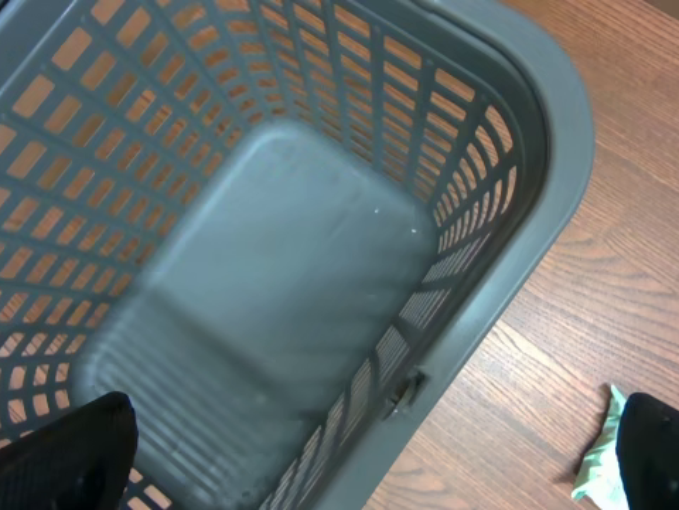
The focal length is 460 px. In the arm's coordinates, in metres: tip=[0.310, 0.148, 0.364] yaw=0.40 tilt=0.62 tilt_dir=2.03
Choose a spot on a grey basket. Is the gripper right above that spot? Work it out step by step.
Grey basket: pixel (311, 155)
Going straight down, the gripper lands at: (383, 349)
Error right in the image ≈ -0.074 m
Error up in the image ≈ 0.196 m
Image right, in the arm's axes = (cos(yaw), sin(yaw)) = (cos(0.40), sin(0.40)) = (0.921, 0.389)
Image up, in the arm's axes = (-sin(yaw), cos(yaw)) = (-0.389, 0.921)
Move = error right × image right + error up × image up = -0.074 × (0.921, 0.389) + 0.196 × (-0.389, 0.921) = (-0.144, 0.152) m
Goal = tip + move = (0.310, 0.148) + (-0.144, 0.152) = (0.166, 0.300) m
Length of the move = √((-0.144)² + 0.152²) = 0.209 m
Lined up (within 0.02 m)? 0.209 ≥ 0.02, so no
